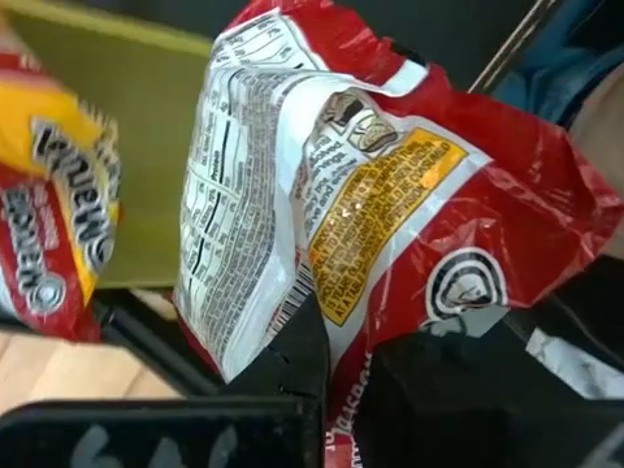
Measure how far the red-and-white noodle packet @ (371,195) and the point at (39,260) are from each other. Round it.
0.14 metres
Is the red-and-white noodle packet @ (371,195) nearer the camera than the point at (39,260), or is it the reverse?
the red-and-white noodle packet @ (371,195)
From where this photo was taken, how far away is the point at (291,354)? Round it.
0.07 metres
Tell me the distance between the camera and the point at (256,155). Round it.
0.10 metres
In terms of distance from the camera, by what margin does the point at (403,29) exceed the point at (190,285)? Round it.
0.17 metres
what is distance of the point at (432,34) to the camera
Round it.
0.30 metres
